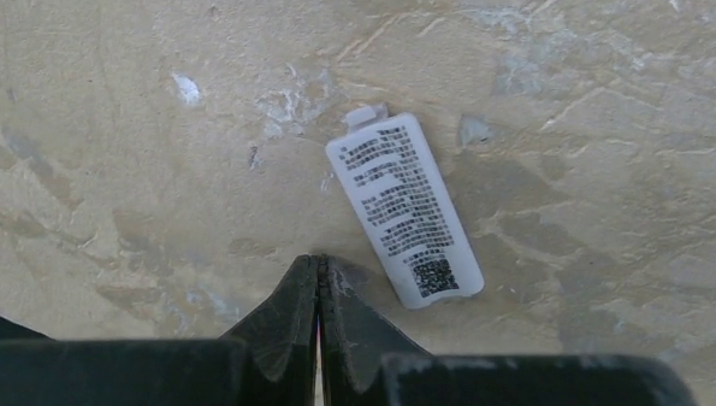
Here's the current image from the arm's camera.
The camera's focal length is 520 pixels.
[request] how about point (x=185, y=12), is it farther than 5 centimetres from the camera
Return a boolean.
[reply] True
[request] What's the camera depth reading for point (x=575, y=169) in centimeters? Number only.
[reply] 13.1
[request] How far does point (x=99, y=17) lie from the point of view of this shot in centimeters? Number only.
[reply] 13.3
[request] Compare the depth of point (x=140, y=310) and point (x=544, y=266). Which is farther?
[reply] point (x=140, y=310)
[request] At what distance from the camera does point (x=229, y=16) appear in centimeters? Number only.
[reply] 12.8
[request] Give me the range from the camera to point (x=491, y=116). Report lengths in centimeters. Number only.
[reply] 12.8
